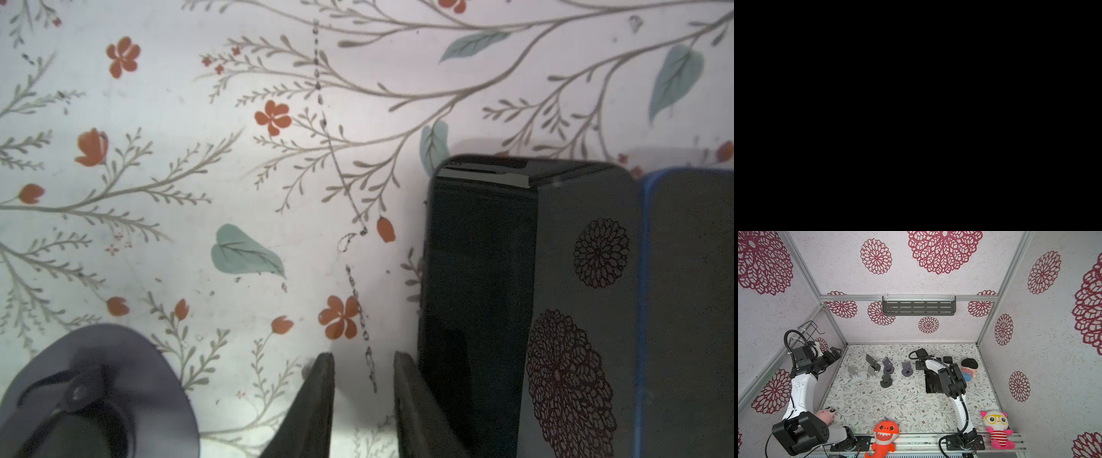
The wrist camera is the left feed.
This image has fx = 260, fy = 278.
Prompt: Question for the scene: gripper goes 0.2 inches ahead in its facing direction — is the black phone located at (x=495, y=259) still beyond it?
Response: Yes

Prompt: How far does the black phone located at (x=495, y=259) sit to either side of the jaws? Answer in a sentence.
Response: In the left-right direction, the black phone located at (x=495, y=259) is displaced from the claw by 4.9 centimeters right.

